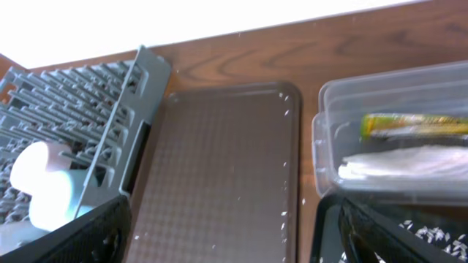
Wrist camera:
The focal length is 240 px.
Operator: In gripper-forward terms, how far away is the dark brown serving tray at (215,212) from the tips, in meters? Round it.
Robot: That'd be 0.22 m.
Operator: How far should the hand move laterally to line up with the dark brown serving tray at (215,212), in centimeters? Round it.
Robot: That's 3 cm left.
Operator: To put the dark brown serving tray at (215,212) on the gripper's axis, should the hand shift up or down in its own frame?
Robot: It's down in the gripper's frame.
